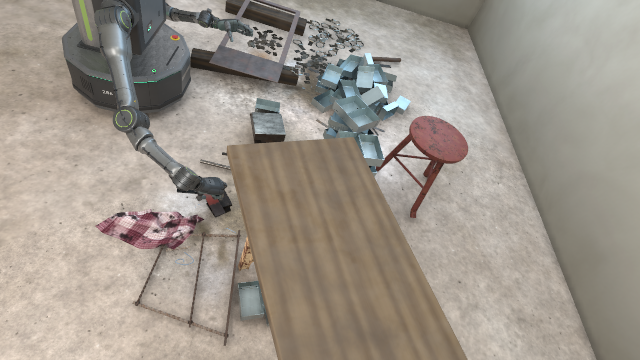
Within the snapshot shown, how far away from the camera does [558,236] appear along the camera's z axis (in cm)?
209.7

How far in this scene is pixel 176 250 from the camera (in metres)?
1.519

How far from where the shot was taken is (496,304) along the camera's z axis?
1772 mm

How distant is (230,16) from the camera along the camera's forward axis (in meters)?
2.746

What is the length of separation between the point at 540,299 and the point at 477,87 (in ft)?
6.138

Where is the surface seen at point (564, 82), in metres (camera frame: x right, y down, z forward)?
(1.572, -0.627, 2.313)

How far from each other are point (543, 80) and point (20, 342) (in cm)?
311.9

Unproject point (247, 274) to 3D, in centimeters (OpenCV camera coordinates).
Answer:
(-31.0, 40.3, 153.6)

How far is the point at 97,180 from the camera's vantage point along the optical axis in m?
1.622

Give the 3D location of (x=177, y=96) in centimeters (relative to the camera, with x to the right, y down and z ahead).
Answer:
(-77.4, -45.4, 195.5)

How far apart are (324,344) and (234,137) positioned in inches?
57.93

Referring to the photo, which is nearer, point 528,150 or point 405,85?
point 528,150

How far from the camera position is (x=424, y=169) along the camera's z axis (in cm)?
224.8

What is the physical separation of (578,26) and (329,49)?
5.462 feet

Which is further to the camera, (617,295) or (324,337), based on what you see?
(617,295)

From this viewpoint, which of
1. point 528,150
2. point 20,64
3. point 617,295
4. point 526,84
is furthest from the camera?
point 526,84

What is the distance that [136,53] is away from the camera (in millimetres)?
1686

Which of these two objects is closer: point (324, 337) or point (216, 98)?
point (324, 337)

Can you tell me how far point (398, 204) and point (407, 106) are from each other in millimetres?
878

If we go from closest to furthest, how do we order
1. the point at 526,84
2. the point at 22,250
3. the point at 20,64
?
1. the point at 22,250
2. the point at 20,64
3. the point at 526,84

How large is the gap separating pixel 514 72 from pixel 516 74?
39mm

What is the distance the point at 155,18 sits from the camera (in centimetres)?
175.9

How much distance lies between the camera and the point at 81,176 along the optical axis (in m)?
1.614
